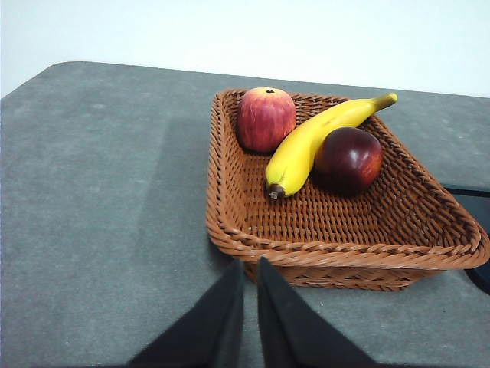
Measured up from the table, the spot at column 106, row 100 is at 0 millimetres.
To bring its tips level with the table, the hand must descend 116 millimetres.
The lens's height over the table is 208 millimetres.
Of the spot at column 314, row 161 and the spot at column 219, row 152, the spot at column 314, row 161 is lower.
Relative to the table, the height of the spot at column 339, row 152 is 60 millimetres.
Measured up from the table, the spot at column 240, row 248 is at 61 millimetres.
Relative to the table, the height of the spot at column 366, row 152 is 65 millimetres.
